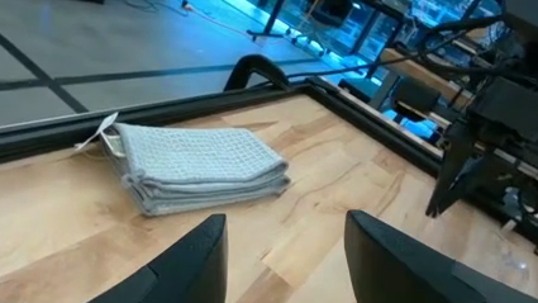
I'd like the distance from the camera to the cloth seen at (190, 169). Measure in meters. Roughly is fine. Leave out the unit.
0.38

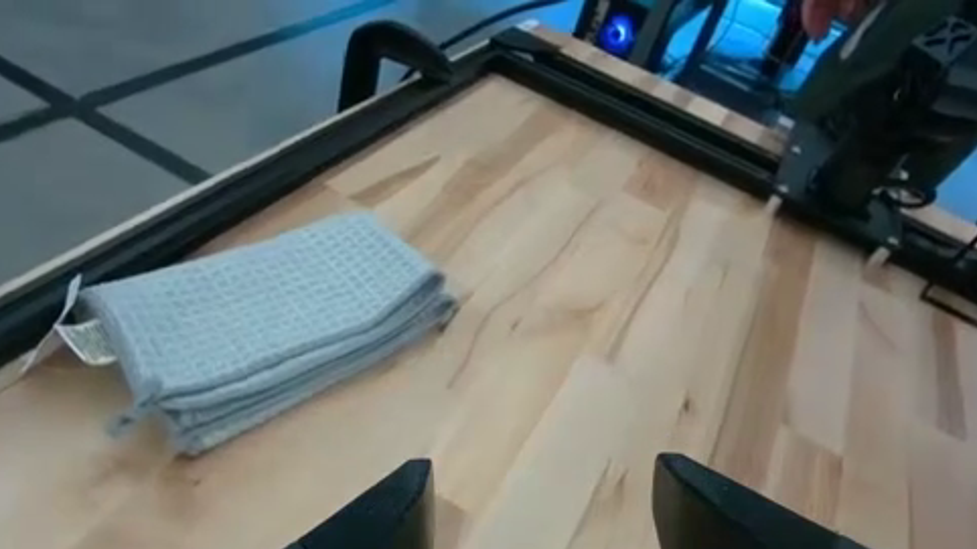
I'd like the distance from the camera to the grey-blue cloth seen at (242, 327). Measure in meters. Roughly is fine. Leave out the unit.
0.34

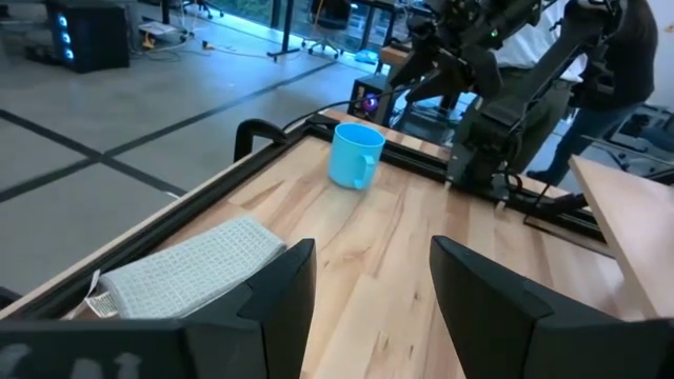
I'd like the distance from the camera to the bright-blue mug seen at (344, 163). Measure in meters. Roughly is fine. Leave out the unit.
0.56

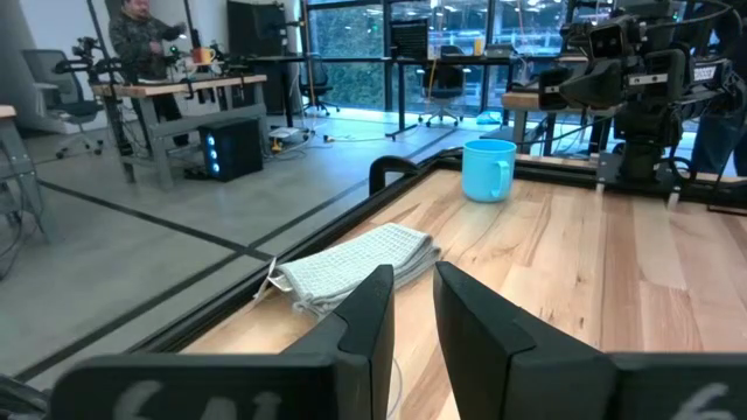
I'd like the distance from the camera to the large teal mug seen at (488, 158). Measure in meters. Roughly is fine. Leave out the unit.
0.59

